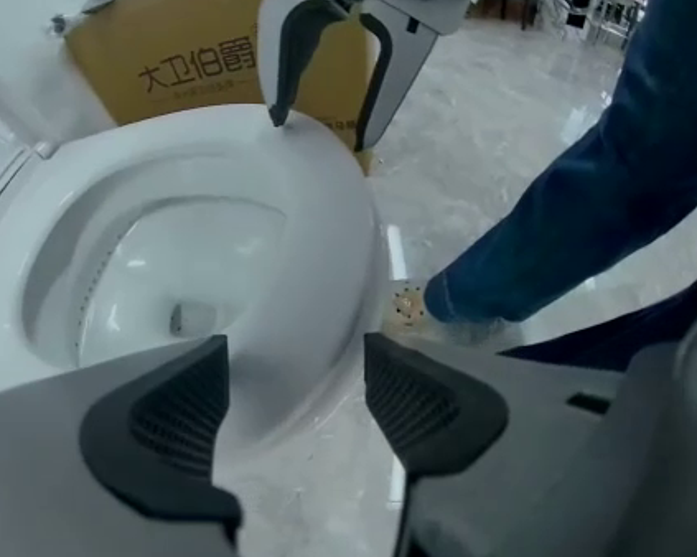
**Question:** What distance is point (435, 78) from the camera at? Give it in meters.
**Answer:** approximately 0.968 m

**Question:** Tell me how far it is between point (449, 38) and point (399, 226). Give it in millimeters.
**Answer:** approximately 1650 mm

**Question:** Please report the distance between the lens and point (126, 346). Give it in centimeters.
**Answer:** approximately 28.0 cm

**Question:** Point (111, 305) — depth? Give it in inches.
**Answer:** approximately 11.1 in

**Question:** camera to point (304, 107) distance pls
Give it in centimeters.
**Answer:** approximately 49.8 cm

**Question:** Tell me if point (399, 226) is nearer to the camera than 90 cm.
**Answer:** yes

